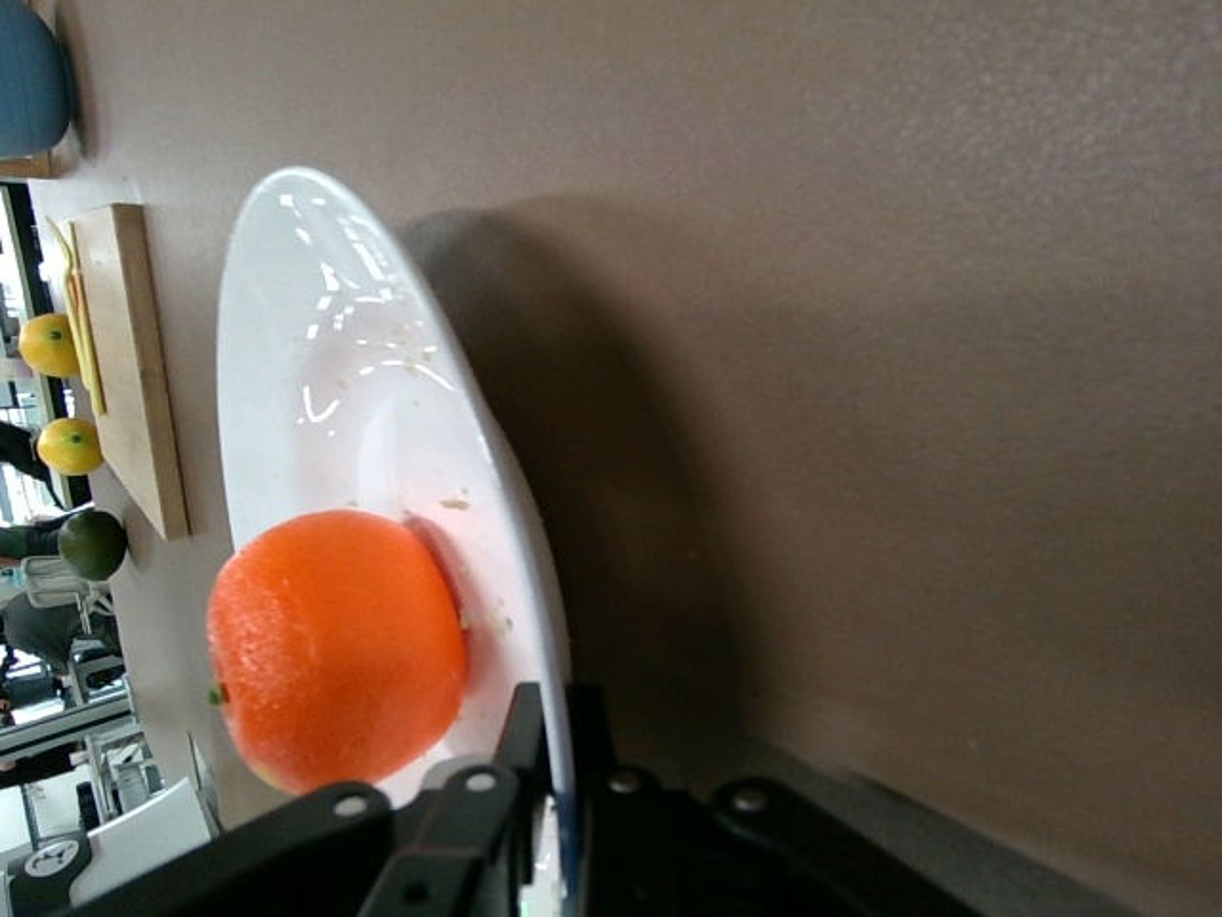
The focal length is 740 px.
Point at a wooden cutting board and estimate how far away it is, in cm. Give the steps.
Pixel: (111, 247)
Opposite edges: (104, 208), (149, 520)
Size in the image = √((149 − 104)² + (520 − 208)²) = 315 px
Physical size ≈ 23.3 cm
Distance = focal length × physical size ÷ size in the image = 740 × 23.3 ÷ 315 = 54.7 cm
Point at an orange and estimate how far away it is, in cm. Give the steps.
Pixel: (337, 650)
Opposite edges: (216, 674), (459, 623)
Size in the image = √((459 − 216)² + (674 − 623)²) = 248 px
Physical size ≈ 5.9 cm
Distance = focal length × physical size ÷ size in the image = 740 × 5.9 ÷ 248 = 17.6 cm
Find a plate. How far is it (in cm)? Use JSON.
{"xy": [350, 402], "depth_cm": 22.3}
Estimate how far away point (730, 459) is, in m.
0.130
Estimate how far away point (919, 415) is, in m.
0.102
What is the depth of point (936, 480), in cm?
10.2
